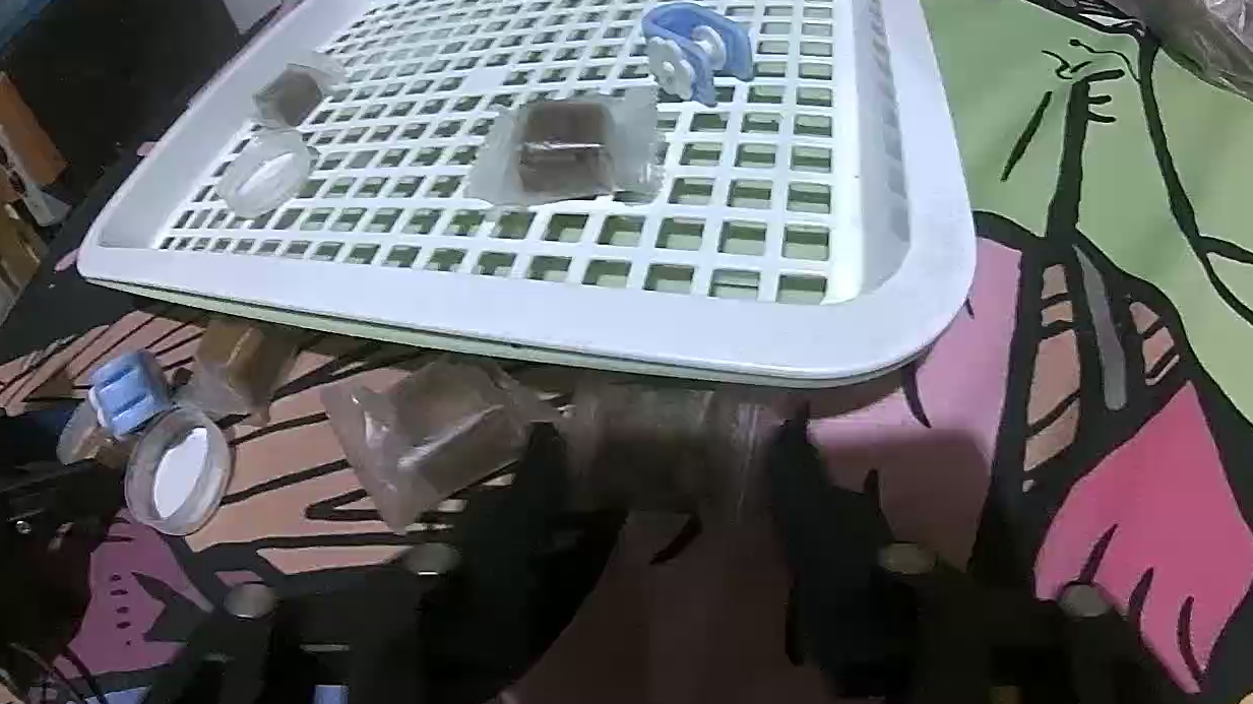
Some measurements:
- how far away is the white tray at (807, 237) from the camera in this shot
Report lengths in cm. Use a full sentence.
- From where the picture was taken, the white tray at (807, 237) is about 15.3 cm away.
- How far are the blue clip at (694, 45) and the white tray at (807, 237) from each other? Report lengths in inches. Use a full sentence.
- The distance separating the blue clip at (694, 45) and the white tray at (807, 237) is roughly 2.8 in.
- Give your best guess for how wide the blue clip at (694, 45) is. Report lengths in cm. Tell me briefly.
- Measured across, the blue clip at (694, 45) comes to 3.4 cm.
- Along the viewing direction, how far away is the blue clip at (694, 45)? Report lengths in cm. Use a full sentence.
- In this image, the depth of the blue clip at (694, 45) is roughly 18.2 cm.
